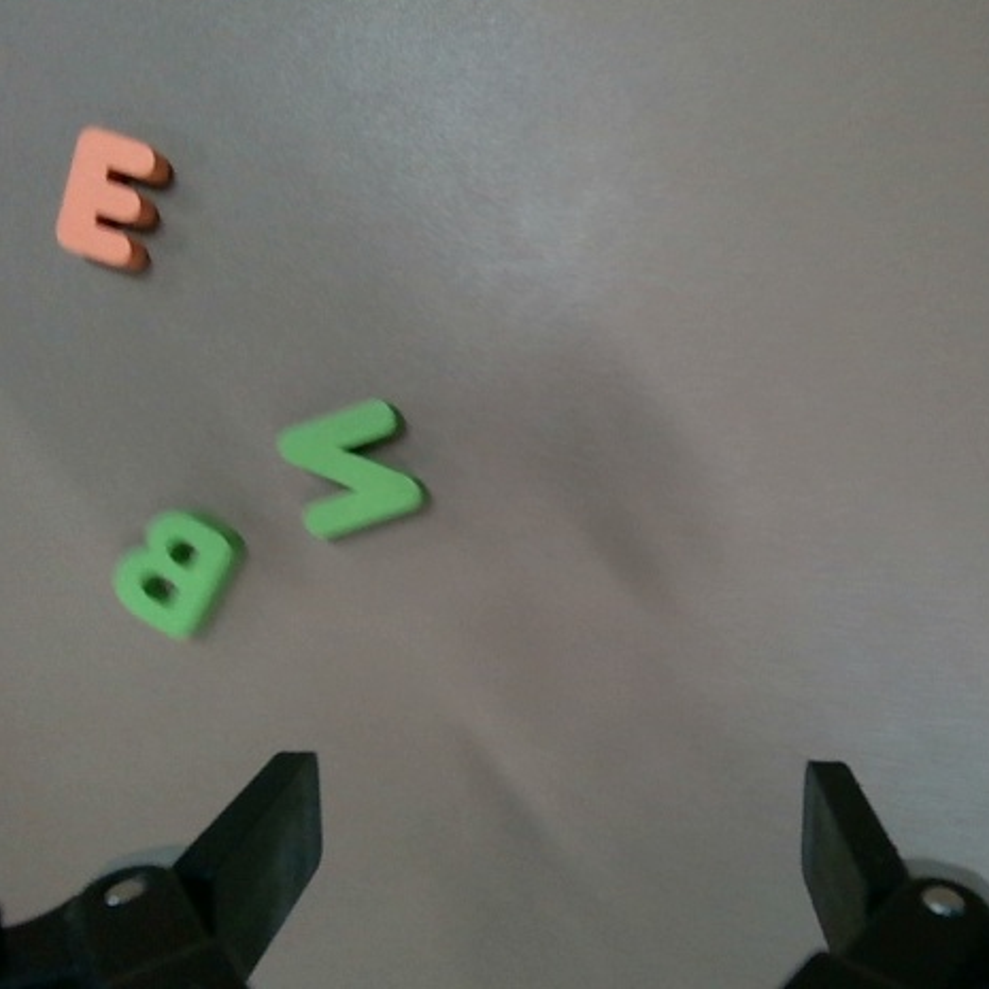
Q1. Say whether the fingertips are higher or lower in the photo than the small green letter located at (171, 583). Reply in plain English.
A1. The fingertips are lower in the photo.

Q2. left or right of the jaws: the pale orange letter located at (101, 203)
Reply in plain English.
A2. Left, I think.

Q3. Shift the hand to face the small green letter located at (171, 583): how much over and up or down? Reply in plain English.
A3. 11.2 cm to the left and 3.0 cm up to line up with the small green letter located at (171, 583).

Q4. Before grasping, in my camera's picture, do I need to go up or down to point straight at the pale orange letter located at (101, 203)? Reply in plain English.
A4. Nudge it up.

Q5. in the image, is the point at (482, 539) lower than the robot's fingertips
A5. No.

